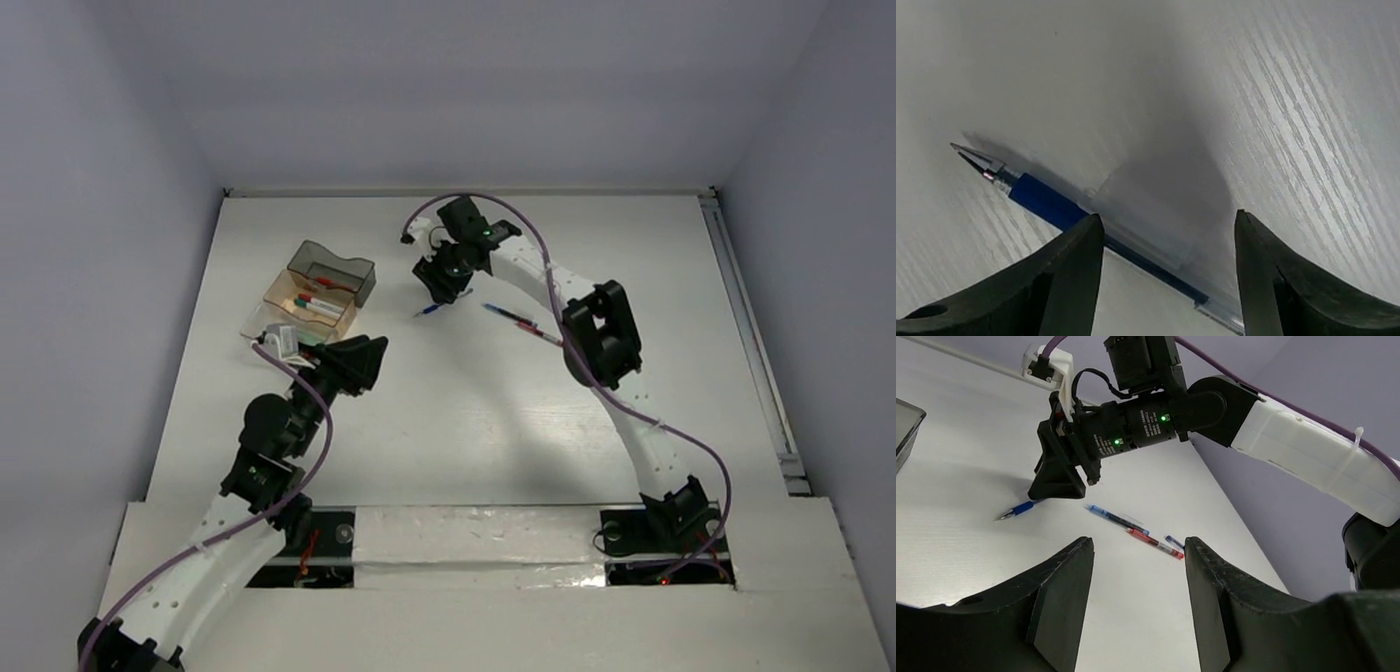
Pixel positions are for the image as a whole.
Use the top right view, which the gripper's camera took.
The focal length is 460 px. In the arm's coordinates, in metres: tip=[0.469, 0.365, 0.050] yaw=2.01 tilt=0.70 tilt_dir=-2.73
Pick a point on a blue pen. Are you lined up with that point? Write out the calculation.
Blue pen: pixel (1058, 214)
Going straight down, the gripper lands at: (1169, 209)
Gap right in the image ≈ -0.038 m
Gap up in the image ≈ 0.000 m
Image right, in the arm's axes = (cos(yaw), sin(yaw)) = (cos(2.01), sin(2.01)) = (-0.425, 0.905)
Image up, in the arm's axes = (-sin(yaw), cos(yaw)) = (-0.905, -0.425)
Move = gap right * image right + gap up * image up = -0.038 * (-0.425, 0.905) + 0.000 * (-0.905, -0.425) = (0.016, -0.034) m
Target = tip + move = (0.469, 0.365) + (0.016, -0.034) = (0.485, 0.331) m
Distance to move = sqrt(0.016^2 + (-0.034)^2) = 0.038 m
Lined up (within 0.02 m)? 0.038 >= 0.02, so no
